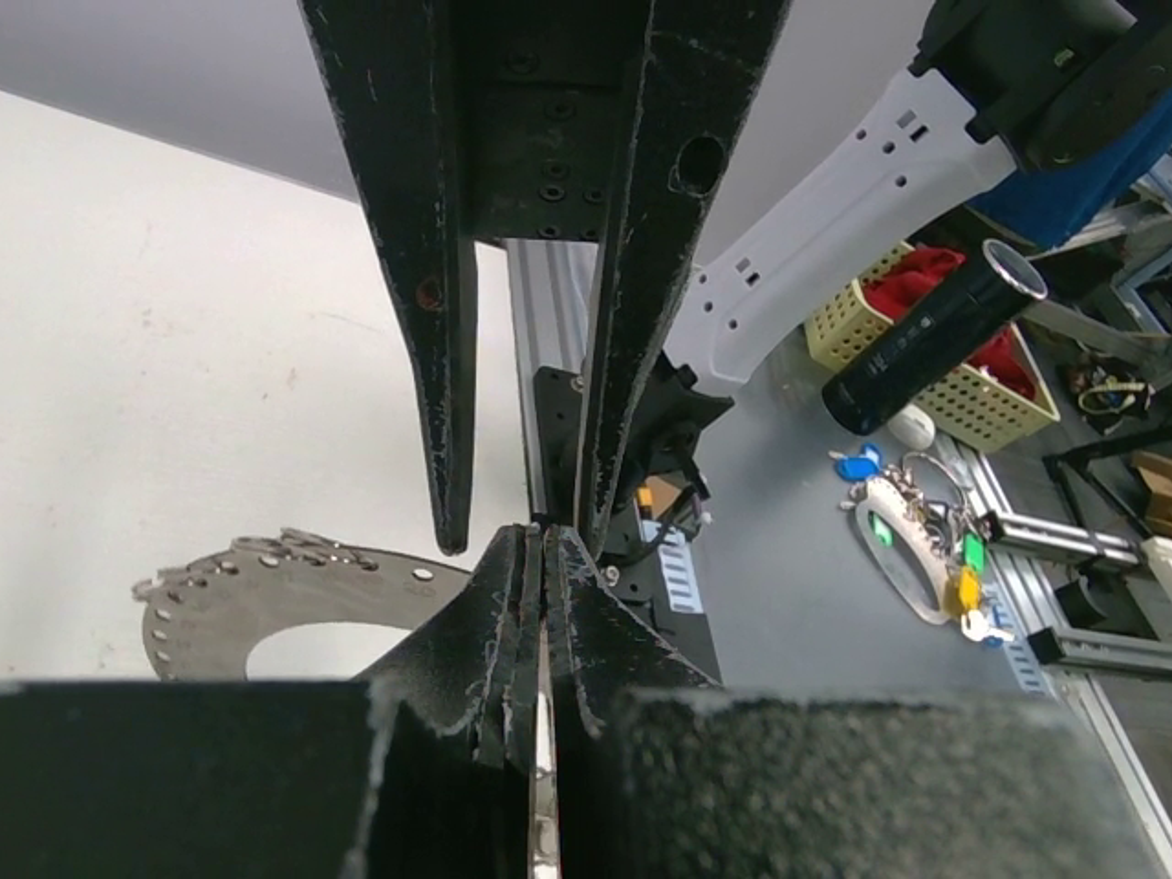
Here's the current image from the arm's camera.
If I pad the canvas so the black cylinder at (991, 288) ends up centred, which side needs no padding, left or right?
Left.
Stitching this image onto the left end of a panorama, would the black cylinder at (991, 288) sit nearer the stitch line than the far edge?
Yes.
